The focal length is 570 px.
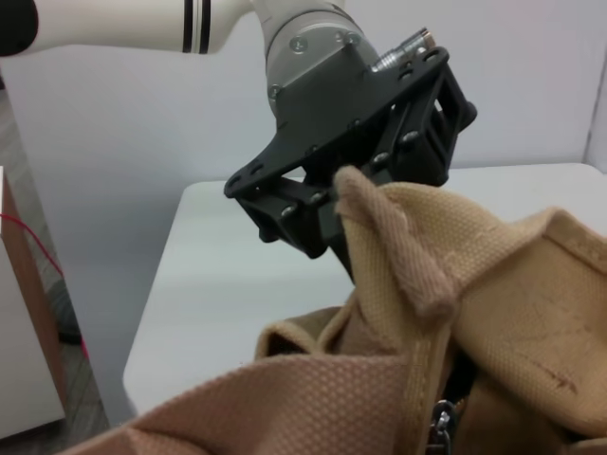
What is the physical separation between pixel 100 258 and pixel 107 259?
0.037 ft

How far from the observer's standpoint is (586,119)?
840mm

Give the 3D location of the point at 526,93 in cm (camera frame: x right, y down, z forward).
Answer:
(30.6, -19.1, 81.6)

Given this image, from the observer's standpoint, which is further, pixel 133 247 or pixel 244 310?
pixel 133 247

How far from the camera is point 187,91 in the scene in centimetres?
76.9

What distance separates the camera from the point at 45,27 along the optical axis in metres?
0.374

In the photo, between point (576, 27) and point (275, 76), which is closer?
point (275, 76)

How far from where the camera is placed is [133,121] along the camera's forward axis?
2.579 feet

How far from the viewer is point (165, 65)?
0.750 meters

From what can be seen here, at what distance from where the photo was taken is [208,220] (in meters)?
0.738

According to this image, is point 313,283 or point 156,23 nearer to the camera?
point 156,23

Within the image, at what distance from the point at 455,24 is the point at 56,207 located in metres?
0.615

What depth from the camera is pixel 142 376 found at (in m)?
0.504

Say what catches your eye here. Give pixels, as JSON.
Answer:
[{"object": "bag", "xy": [493, 284]}]

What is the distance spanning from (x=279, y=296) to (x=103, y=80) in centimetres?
38.7

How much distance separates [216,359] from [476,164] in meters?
0.528

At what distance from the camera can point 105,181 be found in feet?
2.717

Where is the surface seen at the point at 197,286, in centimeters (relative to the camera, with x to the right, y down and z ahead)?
(-12.0, 6.2, 61.8)
